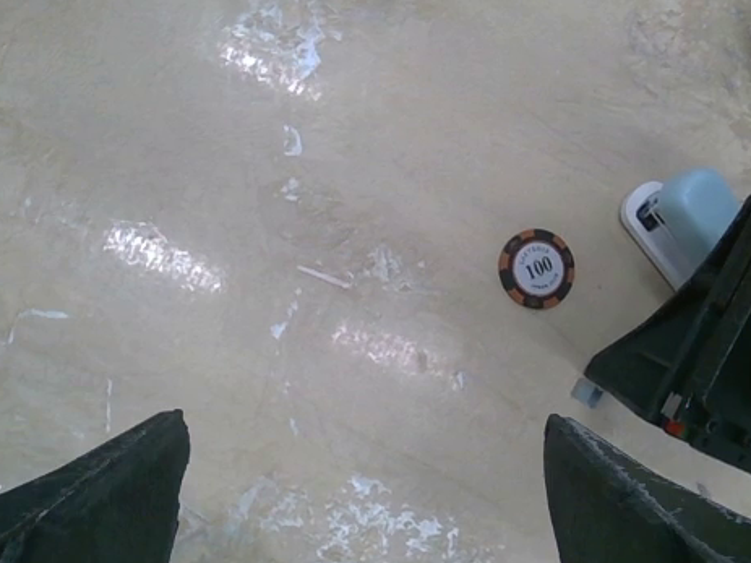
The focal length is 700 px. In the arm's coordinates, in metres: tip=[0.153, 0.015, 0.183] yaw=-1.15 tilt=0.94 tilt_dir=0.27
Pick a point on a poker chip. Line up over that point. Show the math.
Poker chip: at (532, 260)
Spot straight below the gripper: (302, 399)
Offset right in the image ≈ 0.113 m
Offset up in the image ≈ 0.069 m
Image right, in the arm's axes = (cos(yaw), sin(yaw)) = (cos(-1.15), sin(-1.15)) = (0.408, -0.913)
Image up, in the arm's axes = (-sin(yaw), cos(yaw)) = (0.913, 0.408)
Move = offset right * image right + offset up * image up = 0.113 * (0.408, -0.913) + 0.069 * (0.913, 0.408) = (0.109, -0.075) m
Goal = tip + move = (0.153, 0.015) + (0.109, -0.075) = (0.262, -0.060) m
Length of the move = sqrt(0.109^2 + (-0.075)^2) = 0.132 m
Lined up before moving (within 0.02 m)? 0.132 >= 0.02, so no
